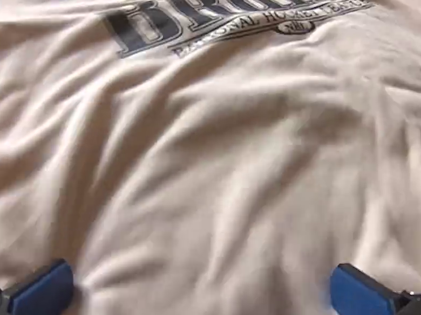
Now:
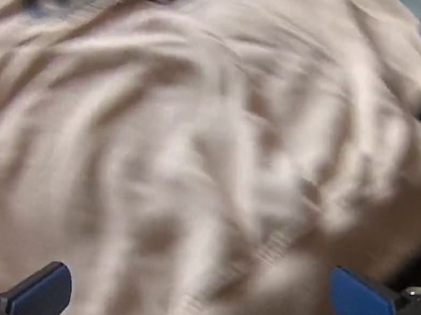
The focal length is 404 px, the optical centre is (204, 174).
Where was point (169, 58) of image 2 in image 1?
[326, 105]
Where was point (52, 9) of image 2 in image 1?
[149, 37]
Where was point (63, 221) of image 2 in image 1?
out of view
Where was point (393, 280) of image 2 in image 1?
out of view
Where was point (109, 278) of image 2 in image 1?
out of view
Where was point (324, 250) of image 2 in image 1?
out of view
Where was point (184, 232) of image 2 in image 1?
out of view
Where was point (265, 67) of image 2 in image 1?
out of view
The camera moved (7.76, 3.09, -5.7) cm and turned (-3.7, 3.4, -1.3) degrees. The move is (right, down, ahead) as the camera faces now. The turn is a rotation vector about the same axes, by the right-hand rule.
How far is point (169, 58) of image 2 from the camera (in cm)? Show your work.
Same point in image 1: (326, 105)
Lens distortion: too large to triangulate
Estimated depth ~ 26.8 cm
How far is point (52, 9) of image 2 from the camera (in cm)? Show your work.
Same point in image 1: (149, 37)
Lens distortion: too large to triangulate
Estimated depth ~ 29.0 cm
